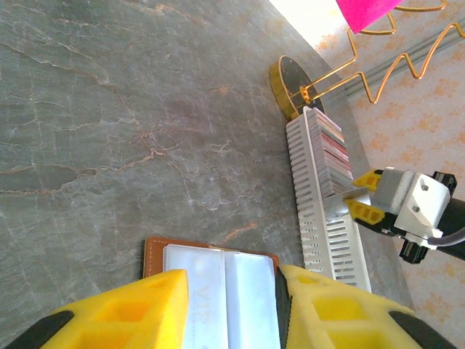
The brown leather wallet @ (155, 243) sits twelve centimetres from the gripper's fingertips.
